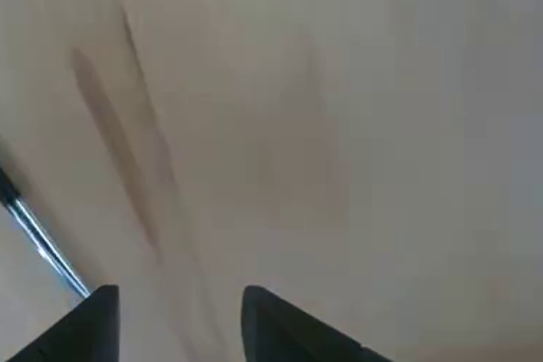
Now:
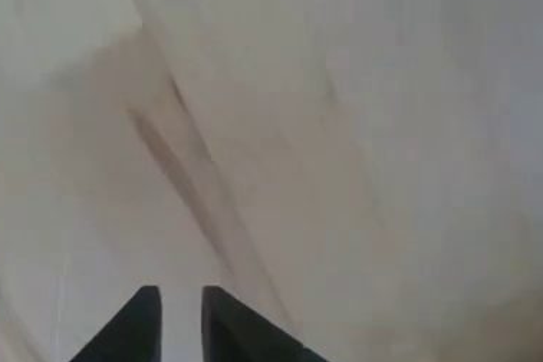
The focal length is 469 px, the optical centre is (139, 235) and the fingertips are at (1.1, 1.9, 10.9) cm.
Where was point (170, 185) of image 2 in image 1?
[106, 150]
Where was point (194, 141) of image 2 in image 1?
[141, 103]
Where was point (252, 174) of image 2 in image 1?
[199, 155]
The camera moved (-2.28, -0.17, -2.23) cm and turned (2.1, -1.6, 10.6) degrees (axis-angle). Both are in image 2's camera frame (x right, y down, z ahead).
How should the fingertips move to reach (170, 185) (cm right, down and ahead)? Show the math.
Match in image 1: (106, 150)
Lens distortion: small
Without the rotation = (106, 150) rotated by (-2.1, 1.6, -10.6) degrees = (106, 174)
Parallax in x = 106 − 170 = -64 px
Pixels from centre = 106 − 139 = -33 px
Depth = (focal length × move right − pixels from centre × move ahead) / parallax = (469 × (-2.28) − (-33) × (-2.23)) / (-64) = (-1069.32 − 73.59) / (-64) = -1142.91 / (-64) = 17.9 cm
Right of the camera = (x − centre x) × depth / focal length = (170 − 139) × 17.9 / 469 = 1.2 cm
Down from the camera = (y − centre y) × depth / focal length = (185 − 235) × 17.9 / 469 = -1.9 cm
Offset = (right, down, depth) − fingertips = (1.2, -1.9, 17.9) − (1.1, 1.9, 10.9) = (0.1, -3.8, 7.0) cm
Between the fingers? no
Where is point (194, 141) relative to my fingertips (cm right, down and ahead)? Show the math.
Match in image 1: (141, 103)
Lens distortion: small
Without the rotation = (141, 103) rotated by (-2.1, 1.6, -10.6) degrees = (131, 122)
Parallax in x = 131 − 194 = -63 px
Pixels from centre = 131 − 139 = -8 px
Depth = (focal length × move right − pixels from centre × move ahead) / parallax = (469 × (-2.28) − (-8) × (-2.23)) / (-63) = (-1069.32 − 17.84) / (-63) = -1087.16 / (-63) = 17.3 cm
Right of the camera = (x − centre x) × depth / focal length = (194 − 139) × 17.3 / 469 = 2.0 cm
Down from the camera = (y − centre y) × depth / focal length = (141 − 235) × 17.3 / 469 = -3.5 cm
Offset = (right, down, depth) − fingertips = (2.0, -3.5, 17.3) − (1.1, 1.9, 10.9) = (0.9, -5.4, 6.4) cm
Between the fingers? no
